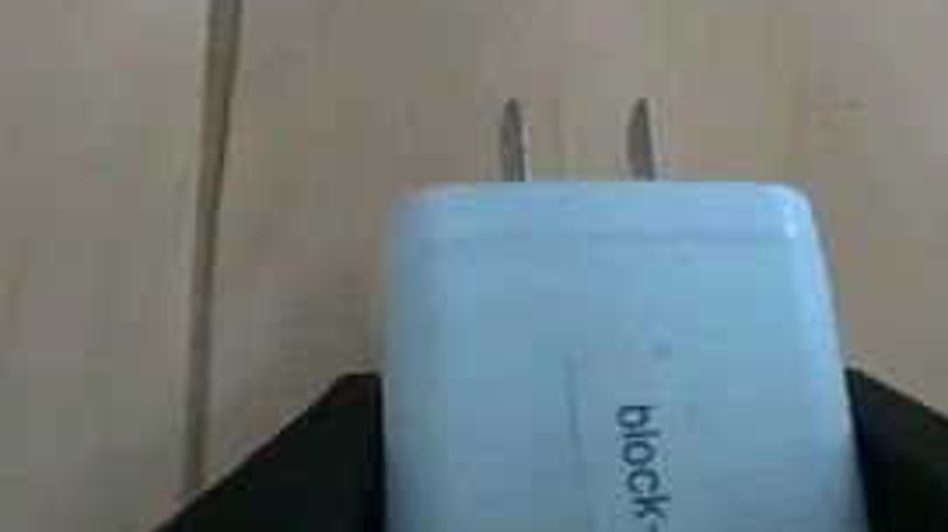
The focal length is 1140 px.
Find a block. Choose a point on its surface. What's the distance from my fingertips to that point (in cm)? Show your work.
Where the fingertips would meet: at (631, 446), depth: about 10.9 cm
Block: at (617, 463), depth: about 8.7 cm
Forward = object depth - fingertip depth = 8.7 - 10.9 = -2.2 cm
Right of the fingertips: about -0.3 cm
Down from the fingertips: about -0.2 cm
Total distance = sqrt(forward^2 + right^2 + down^2) = sqrt((-2.2)^2 + (-0.3)^2 + (-0.2)^2) = 2.2 cm
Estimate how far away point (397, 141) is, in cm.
13.1
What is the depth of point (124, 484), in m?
0.109
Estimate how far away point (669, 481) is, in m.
0.087
